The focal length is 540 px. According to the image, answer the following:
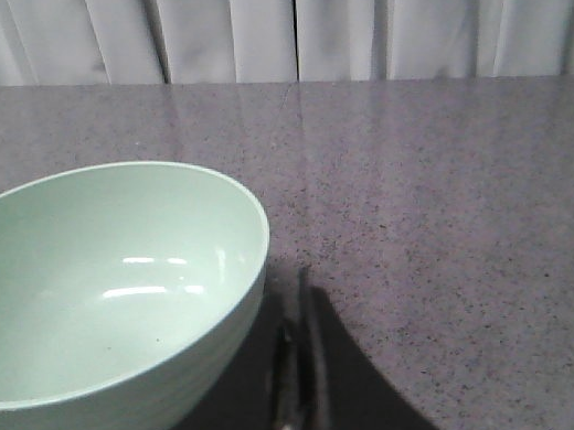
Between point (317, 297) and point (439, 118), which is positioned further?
point (439, 118)

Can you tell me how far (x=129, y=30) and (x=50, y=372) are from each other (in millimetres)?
559

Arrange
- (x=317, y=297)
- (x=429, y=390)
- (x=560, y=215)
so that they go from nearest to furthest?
(x=317, y=297), (x=429, y=390), (x=560, y=215)

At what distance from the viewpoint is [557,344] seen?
1.128 feet

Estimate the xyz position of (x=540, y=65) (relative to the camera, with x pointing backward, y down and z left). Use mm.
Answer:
(-712, -197, -333)

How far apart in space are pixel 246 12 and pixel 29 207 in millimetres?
473

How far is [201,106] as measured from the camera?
2.350 ft

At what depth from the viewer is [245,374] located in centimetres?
8.3

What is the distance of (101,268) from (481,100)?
1.634ft

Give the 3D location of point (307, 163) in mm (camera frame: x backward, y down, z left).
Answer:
(-562, -53, -21)

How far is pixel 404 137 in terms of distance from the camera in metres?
0.597

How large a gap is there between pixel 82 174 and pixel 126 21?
46.3 cm

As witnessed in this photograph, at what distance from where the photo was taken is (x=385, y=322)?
368mm

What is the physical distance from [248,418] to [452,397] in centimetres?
27.6

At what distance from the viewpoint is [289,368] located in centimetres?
9.3

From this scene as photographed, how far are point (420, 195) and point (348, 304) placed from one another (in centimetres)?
15.9

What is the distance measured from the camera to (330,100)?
701 mm

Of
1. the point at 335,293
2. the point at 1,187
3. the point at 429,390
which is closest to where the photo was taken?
the point at 429,390

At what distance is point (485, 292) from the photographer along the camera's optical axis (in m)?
0.385

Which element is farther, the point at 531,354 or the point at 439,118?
the point at 439,118

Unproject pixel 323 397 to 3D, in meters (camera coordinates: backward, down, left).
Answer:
(-0.076, 0.025, -0.005)

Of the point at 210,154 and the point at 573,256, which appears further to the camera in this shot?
the point at 210,154

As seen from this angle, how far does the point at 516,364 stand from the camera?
0.333m
